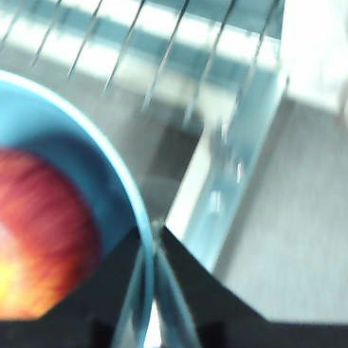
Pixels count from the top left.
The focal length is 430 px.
- Check if the point at (309, 34) is closer to camera than the blue bowl at (49, 127).
- no
- What depth would a depth sensor at the camera report for the point at (185, 35)? Report lengths in metres. No need to be exact.
- 0.25 m
- Find out if the point at (67, 289) is farther than 0.05 m from the camera
- yes
- How far would I have to move to get from the point at (67, 289) to the blue bowl at (49, 127) in a straight line? Report lengths in metres. No need to be exact.
- 0.05 m
- Looking at this photo, what's the depth of the point at (8, 124)? Report lengths in metres. No need to be exact.
- 0.15 m
- depth of the point at (331, 92)
Report lengths in metres. No need to be exact.
- 0.20 m
- Compute the depth of the point at (282, 117) in camera coordinates. Report lengths in metres. No need to be exact.
- 0.28 m
- What is the depth value of the point at (33, 164)? Report lengths in metres. No need to be exact.
- 0.14 m
